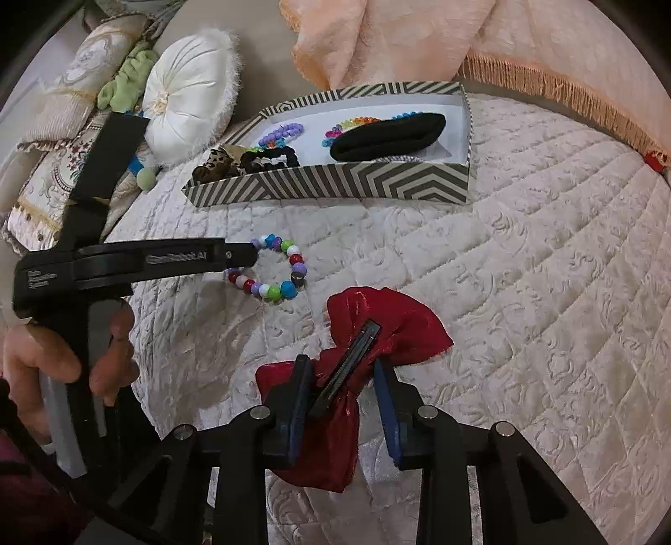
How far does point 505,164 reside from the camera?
0.581ft

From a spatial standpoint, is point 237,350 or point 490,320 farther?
point 237,350

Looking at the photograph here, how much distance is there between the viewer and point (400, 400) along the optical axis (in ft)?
0.276

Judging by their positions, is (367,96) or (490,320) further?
(367,96)

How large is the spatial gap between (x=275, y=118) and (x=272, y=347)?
16.27 inches

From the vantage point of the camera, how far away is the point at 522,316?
4.60 inches

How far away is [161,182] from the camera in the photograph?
1.569 feet

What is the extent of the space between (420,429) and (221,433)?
0.210ft

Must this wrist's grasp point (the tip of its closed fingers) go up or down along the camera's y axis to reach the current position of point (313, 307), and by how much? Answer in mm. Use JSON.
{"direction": "up", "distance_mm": 30}

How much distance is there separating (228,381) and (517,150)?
0.324 metres

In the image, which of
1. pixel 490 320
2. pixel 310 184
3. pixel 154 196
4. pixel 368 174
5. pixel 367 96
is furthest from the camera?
pixel 154 196

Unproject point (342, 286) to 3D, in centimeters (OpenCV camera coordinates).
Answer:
(0.3, -0.7, 16.3)

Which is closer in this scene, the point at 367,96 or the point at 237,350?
the point at 237,350

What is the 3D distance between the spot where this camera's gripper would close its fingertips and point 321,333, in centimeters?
2.6

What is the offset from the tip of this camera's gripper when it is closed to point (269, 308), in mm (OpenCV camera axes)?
(-46, -29, 39)

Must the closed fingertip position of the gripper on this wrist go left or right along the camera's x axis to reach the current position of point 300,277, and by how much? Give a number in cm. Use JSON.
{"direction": "left", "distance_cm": 2.5}

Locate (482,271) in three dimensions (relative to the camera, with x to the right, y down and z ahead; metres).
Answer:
(0.088, -0.016, 0.138)

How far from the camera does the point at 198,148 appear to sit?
45.0 centimetres

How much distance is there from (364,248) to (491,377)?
114 millimetres

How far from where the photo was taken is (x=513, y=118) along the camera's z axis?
0.213 meters

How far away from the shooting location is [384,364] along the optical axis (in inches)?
4.22

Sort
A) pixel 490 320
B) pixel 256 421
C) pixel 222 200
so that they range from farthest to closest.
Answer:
pixel 222 200
pixel 490 320
pixel 256 421

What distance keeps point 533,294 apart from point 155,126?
785 mm

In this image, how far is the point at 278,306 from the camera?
16.7cm

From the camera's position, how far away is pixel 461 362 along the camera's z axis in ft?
0.380

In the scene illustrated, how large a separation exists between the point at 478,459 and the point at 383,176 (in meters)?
0.178

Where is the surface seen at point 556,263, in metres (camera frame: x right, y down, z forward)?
(0.142, -0.022, 0.122)
